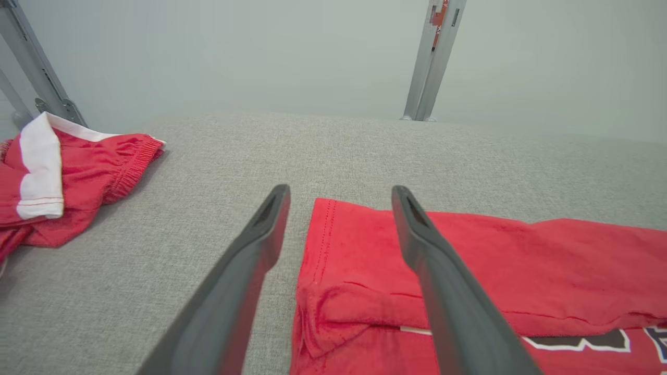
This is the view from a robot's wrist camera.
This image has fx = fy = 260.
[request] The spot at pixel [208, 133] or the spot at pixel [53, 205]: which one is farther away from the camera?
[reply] It's the spot at pixel [208, 133].
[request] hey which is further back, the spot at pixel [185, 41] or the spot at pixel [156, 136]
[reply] The spot at pixel [185, 41] is the more distant one.
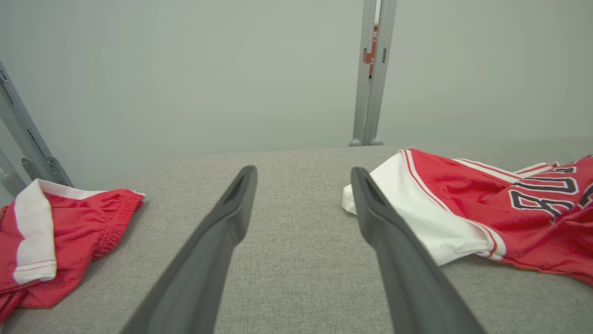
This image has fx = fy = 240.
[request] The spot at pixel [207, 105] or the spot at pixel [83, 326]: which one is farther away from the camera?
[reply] It's the spot at pixel [207, 105].
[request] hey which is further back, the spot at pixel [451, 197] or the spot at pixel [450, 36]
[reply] The spot at pixel [450, 36] is the more distant one.
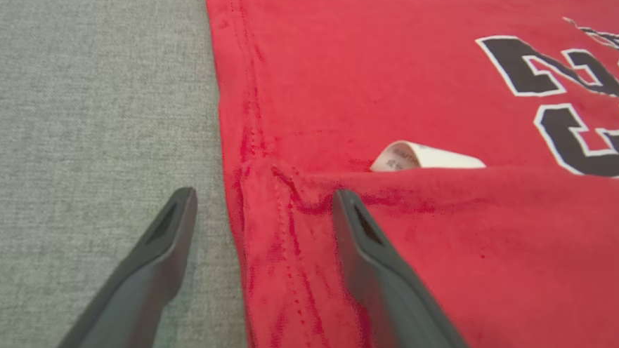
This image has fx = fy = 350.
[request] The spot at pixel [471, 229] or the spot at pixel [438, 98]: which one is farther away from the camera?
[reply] It's the spot at pixel [438, 98].
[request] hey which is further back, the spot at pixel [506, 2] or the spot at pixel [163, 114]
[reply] The spot at pixel [506, 2] is the more distant one.
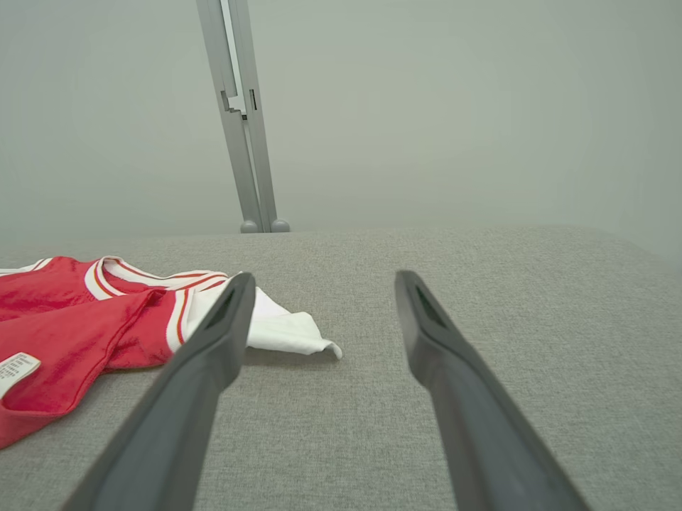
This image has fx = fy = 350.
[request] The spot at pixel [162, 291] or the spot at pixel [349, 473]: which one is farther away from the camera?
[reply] It's the spot at pixel [162, 291].
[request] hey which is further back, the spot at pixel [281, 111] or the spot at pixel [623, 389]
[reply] The spot at pixel [281, 111] is the more distant one.
